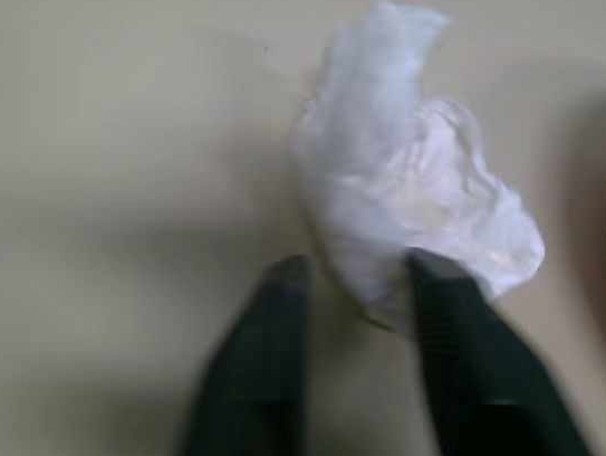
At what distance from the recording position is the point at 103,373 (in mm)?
88

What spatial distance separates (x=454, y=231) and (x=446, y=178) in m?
0.013

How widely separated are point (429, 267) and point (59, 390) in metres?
0.076

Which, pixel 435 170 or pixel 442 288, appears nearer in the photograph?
pixel 442 288

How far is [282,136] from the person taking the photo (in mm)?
136

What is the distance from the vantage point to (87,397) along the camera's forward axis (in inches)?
3.37

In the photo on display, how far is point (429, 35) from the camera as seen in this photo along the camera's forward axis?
0.120 meters

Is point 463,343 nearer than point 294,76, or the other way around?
point 463,343

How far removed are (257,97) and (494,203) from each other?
0.261 feet

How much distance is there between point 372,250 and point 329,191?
0.054ft

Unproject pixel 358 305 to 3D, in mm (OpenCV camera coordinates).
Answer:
(14, 20, 110)

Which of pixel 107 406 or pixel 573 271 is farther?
pixel 573 271

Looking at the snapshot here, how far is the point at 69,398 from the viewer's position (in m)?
0.085

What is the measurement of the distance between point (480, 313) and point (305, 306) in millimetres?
28

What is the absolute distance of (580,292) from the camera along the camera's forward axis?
0.125 metres

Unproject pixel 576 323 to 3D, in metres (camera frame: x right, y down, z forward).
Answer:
(0.076, 0.027, 0.120)

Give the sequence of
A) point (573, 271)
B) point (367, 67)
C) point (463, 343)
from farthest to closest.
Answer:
1. point (573, 271)
2. point (367, 67)
3. point (463, 343)

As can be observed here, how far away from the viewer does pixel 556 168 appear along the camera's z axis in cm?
15.1

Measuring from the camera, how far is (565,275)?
0.127 metres

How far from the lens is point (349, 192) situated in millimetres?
99

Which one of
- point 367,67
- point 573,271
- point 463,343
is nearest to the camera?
point 463,343

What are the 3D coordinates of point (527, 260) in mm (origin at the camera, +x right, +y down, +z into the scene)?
(57, 8, 110)
